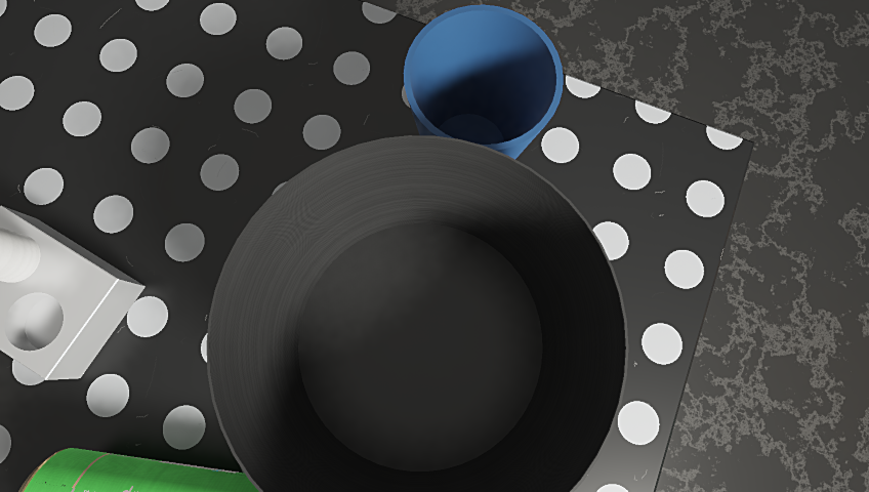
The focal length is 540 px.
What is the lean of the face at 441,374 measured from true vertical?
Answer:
approximately 90°
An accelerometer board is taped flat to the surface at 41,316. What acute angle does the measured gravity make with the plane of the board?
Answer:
approximately 90°
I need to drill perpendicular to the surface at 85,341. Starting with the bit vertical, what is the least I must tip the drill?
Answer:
approximately 90°
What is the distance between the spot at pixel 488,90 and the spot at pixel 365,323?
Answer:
approximately 6in
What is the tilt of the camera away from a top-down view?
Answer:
approximately 12°
